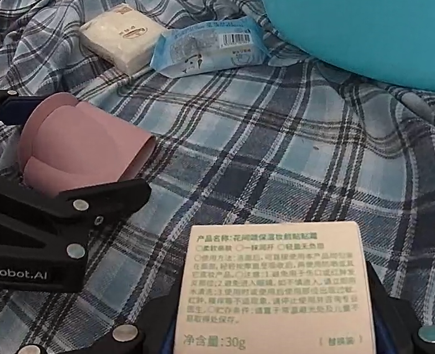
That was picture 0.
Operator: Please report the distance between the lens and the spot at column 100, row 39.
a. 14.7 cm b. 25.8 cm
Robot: b
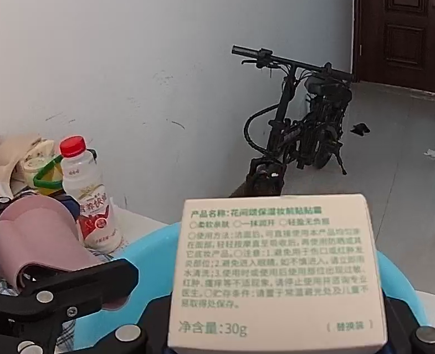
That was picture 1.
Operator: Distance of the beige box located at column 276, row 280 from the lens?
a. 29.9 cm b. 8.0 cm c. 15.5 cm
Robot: b
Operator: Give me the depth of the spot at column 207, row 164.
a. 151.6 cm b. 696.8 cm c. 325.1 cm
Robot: a
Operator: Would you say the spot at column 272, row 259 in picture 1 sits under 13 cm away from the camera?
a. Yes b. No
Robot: a
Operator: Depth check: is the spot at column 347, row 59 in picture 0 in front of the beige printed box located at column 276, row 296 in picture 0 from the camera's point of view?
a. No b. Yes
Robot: a
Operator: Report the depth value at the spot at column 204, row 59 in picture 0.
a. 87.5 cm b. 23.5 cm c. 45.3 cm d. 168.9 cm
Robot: b
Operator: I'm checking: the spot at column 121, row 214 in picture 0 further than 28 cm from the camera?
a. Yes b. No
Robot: b
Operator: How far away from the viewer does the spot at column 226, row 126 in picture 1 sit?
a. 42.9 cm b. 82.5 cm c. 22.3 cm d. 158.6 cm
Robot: d
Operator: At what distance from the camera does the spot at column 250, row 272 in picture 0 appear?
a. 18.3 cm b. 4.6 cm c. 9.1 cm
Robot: c
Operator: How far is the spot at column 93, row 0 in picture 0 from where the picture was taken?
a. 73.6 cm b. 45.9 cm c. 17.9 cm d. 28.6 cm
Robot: d
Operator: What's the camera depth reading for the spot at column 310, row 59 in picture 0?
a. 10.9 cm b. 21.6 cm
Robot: b
